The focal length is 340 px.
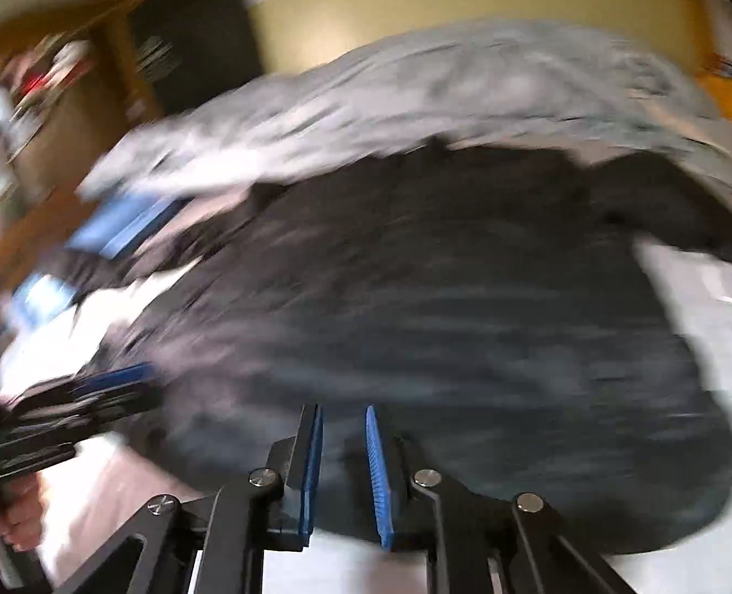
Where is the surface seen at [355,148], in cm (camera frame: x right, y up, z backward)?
(-1.8, 30.6, -64.8)

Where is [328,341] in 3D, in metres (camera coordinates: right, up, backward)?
(-0.027, -0.032, -0.242)

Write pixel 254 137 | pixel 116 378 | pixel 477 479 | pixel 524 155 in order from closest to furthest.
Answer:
pixel 477 479 → pixel 116 378 → pixel 524 155 → pixel 254 137

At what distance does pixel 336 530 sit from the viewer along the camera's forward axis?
5.45 inches

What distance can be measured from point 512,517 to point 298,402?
0.535 ft

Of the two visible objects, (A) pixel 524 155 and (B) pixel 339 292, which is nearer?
(B) pixel 339 292

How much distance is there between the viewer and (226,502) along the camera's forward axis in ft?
0.207

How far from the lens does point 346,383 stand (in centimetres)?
20.9

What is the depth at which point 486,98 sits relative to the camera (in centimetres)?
58.6

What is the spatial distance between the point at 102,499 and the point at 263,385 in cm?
17.3

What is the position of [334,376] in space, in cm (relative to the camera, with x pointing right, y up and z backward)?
(-2.0, -5.2, -21.5)

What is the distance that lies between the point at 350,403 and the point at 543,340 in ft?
0.426

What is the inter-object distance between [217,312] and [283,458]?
0.250m

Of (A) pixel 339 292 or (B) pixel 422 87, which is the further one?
(B) pixel 422 87

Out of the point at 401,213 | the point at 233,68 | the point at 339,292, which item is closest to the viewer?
the point at 339,292

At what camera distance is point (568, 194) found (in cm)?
33.8

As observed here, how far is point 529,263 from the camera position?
0.261 m

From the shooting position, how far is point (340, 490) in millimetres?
154

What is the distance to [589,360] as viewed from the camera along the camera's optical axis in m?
0.171

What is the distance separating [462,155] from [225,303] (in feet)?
1.316

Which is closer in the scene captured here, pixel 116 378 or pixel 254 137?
pixel 116 378

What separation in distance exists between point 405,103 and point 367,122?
0.292ft

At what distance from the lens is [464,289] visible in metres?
0.253
